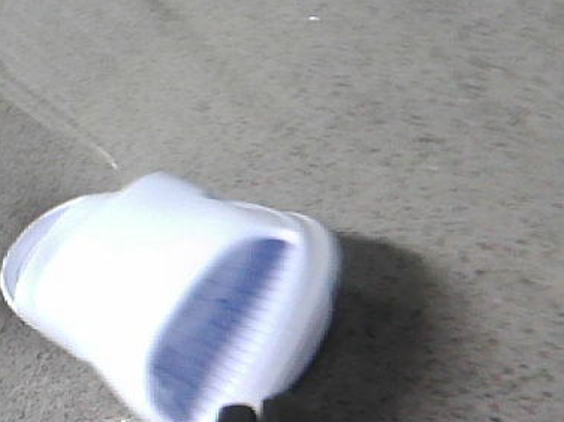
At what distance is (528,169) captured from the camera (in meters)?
0.297

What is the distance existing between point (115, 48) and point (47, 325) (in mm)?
401

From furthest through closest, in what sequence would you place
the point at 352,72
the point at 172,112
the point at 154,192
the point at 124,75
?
the point at 124,75, the point at 172,112, the point at 352,72, the point at 154,192

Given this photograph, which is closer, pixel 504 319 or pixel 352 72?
pixel 504 319

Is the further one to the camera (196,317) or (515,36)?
(515,36)

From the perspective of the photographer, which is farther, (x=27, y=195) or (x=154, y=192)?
(x=27, y=195)

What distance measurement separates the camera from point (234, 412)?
0.106 m

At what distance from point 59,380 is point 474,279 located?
0.264 m

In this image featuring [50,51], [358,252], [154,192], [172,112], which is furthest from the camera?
[50,51]

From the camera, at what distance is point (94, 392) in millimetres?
402

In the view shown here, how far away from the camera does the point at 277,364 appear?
23.0cm

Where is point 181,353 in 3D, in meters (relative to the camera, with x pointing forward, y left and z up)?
(0.246, 0.034, -0.049)

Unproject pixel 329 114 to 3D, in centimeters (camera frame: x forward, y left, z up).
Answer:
(40.0, -2.6, 5.2)

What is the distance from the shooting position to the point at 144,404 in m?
0.248

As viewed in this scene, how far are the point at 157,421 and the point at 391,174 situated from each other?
0.163 metres

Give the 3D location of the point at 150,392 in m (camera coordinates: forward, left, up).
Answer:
(0.245, 0.045, -0.062)

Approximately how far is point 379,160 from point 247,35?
0.629 ft

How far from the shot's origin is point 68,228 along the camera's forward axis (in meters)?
0.309

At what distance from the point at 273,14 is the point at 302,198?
0.574 feet

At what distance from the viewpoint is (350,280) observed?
0.325m

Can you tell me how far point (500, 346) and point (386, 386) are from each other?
0.047m

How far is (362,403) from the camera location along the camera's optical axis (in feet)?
0.937

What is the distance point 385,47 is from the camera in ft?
1.312
